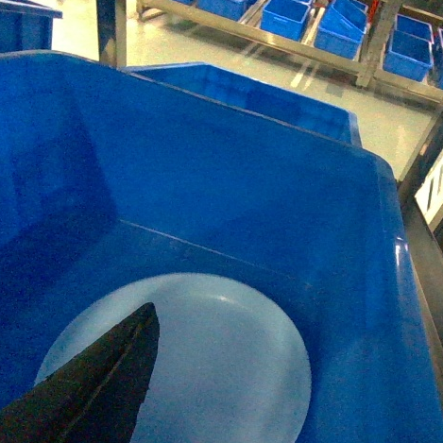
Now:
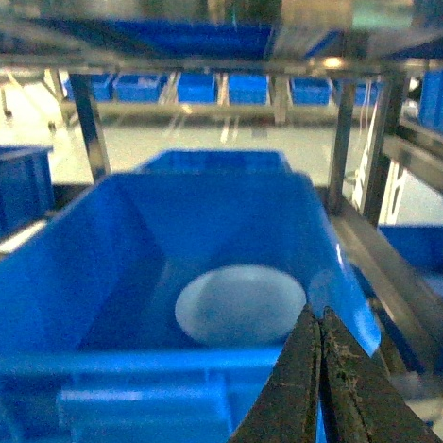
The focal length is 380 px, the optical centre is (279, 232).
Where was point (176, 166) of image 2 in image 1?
[209, 89]
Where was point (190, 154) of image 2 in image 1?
[232, 76]
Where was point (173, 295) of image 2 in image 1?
[86, 297]
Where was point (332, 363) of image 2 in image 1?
on the gripper
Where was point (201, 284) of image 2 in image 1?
[138, 296]
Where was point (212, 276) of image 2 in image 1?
[163, 284]
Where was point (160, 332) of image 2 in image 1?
[8, 377]
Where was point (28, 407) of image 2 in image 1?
out of view
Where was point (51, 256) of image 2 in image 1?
out of view
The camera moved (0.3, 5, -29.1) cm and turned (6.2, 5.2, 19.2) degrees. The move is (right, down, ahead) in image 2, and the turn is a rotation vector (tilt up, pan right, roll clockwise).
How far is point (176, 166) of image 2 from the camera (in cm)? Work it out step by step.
In image 1: (209, 89)
Lens distortion: small
Without the rotation = (209, 89) rotated by (-6.2, -5.2, -19.2) degrees = (139, 167)
Parallax in x = 139 - 176 = -37 px
Pixels from centre = 139 - 279 = -140 px
Depth = (focal length * move right - pixels from centre * move ahead) / parallax = (380 * 0.3 - (-140) * (-29.1)) / (-37) = (114 - 4074) / (-37) = -3960 / (-37) = 107.0 cm
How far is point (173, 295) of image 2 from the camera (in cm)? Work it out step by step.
In image 1: (86, 297)
Lens distortion: small
Without the rotation = (86, 297) rotated by (-6.2, -5.2, -19.2) degrees = (76, 416)
Parallax in y = 416 - 295 = 121 px
Pixels from centre = 416 - 232 = 184 px
Depth = (focal length * move down - pixels from centre * move ahead) / parallax = (380 * 5 - 184 * (-29.1)) / 121 = (1900 - (-5354.4)) / 121 = 7254.4 / 121 = 60.0 cm
